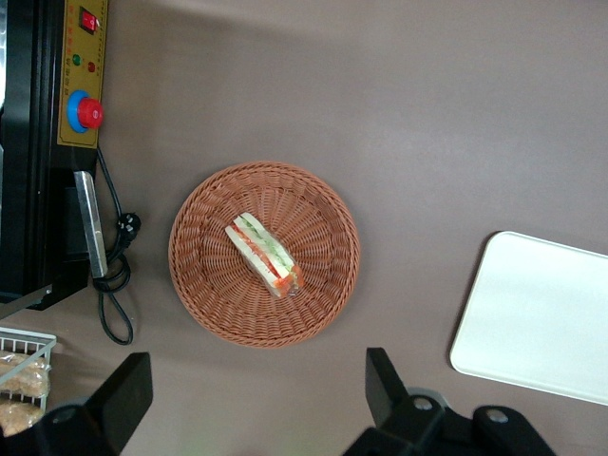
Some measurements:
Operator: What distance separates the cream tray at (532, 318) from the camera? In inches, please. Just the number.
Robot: 25.4
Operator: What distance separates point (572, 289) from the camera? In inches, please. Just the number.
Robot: 25.2
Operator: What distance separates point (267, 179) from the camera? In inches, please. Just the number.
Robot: 22.6
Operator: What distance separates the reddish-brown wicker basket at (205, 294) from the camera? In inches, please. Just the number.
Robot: 23.6
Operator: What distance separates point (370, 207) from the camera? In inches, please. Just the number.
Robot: 24.1
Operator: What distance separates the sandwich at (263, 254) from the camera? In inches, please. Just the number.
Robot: 20.9
